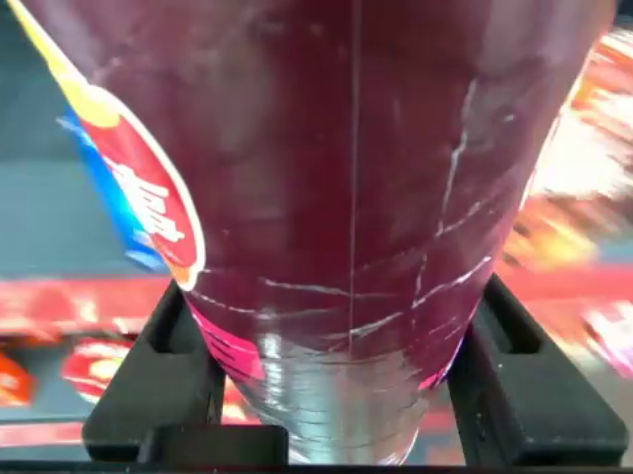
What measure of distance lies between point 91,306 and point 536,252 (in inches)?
13.26

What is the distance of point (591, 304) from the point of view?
38.8 cm

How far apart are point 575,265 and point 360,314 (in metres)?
0.36

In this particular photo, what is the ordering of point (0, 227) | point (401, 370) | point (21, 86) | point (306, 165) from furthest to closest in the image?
point (21, 86) > point (0, 227) > point (401, 370) > point (306, 165)

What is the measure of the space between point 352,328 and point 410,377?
0.03 m

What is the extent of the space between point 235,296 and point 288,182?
0.076ft

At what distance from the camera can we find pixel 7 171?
1.255 feet

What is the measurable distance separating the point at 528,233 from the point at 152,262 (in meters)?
0.27

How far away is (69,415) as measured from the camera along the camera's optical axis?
63.7 cm

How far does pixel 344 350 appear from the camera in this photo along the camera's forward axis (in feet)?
0.23

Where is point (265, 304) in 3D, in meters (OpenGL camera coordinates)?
(-0.007, -0.010, -0.062)

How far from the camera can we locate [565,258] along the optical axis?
1.177 ft

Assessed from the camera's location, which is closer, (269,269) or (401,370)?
(269,269)

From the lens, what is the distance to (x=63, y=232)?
0.34 m

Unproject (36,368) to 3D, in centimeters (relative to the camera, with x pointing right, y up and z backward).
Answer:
(-44.5, -20.9, -66.9)

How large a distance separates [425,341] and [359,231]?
3.3 cm

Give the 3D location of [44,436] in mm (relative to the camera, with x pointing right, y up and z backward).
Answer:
(-402, -295, -621)

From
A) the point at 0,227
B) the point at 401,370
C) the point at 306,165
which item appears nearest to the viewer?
the point at 306,165

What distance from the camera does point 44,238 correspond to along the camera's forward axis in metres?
0.34

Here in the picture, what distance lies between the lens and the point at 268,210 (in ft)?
0.16

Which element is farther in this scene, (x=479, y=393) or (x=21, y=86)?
(x=21, y=86)

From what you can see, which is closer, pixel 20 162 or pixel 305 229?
pixel 305 229

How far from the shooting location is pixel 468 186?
51mm
